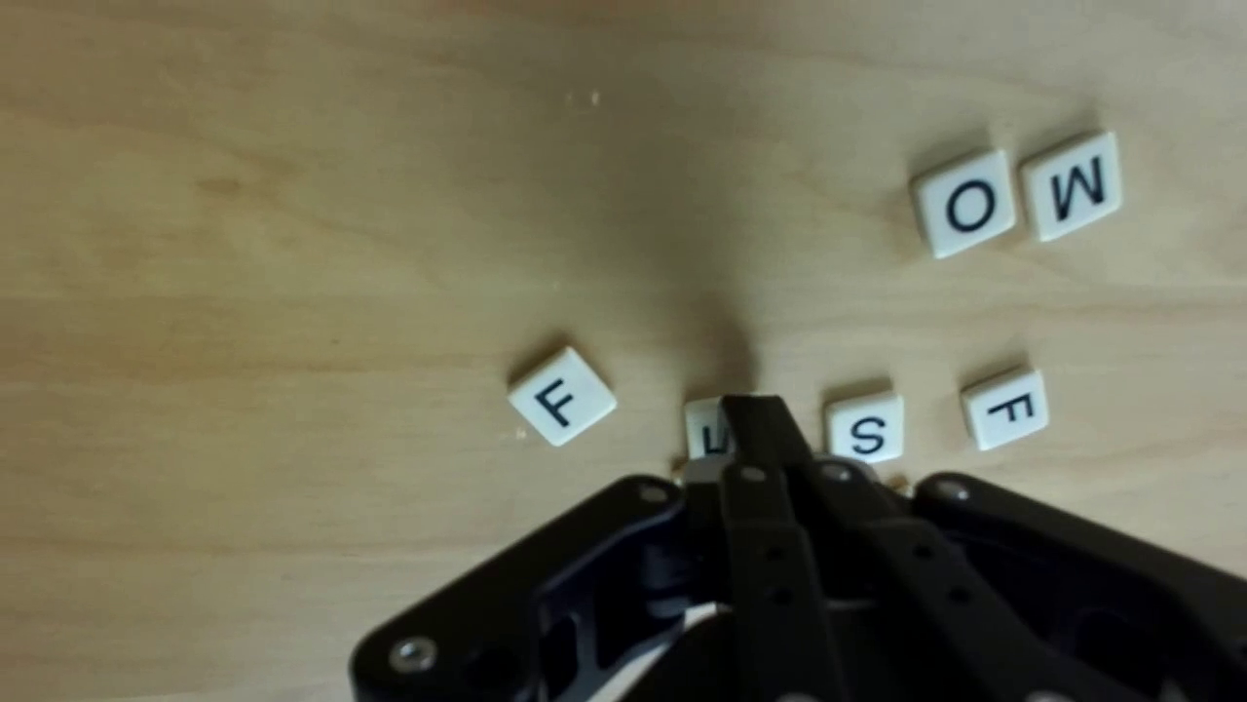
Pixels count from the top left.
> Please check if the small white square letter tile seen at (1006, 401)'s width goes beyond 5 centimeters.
no
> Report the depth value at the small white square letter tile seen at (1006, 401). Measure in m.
Approximately 0.181 meters.
